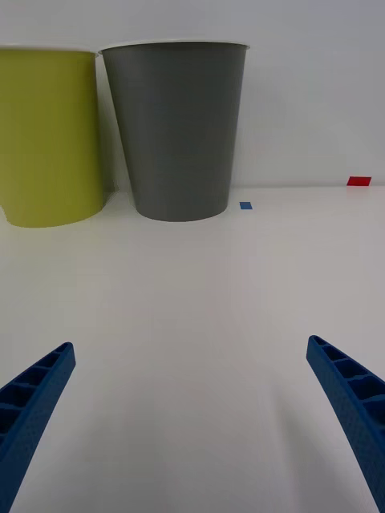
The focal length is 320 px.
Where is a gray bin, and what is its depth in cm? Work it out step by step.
Pixel: (176, 122)
Edge pixels: (174, 42), (174, 220)
Size in the image = 220 - 42 = 178 px
Real size ≈ 22.6 cm
Depth = focal length * real size / size in the image = 320 * 22.6 / 178 = 40.6 cm
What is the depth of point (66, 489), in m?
0.161
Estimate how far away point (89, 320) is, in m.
0.279
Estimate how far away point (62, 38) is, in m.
0.503
